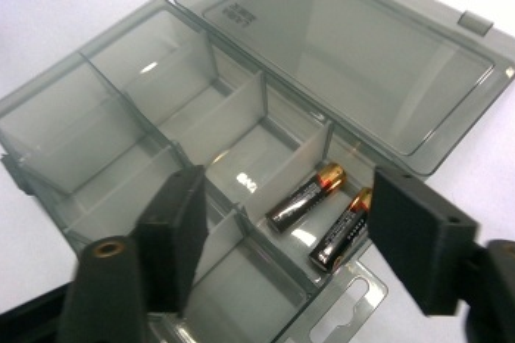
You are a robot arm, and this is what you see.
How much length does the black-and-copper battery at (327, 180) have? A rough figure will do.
5 cm

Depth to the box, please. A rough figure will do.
18 cm

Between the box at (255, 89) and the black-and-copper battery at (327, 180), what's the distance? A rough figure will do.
6 cm

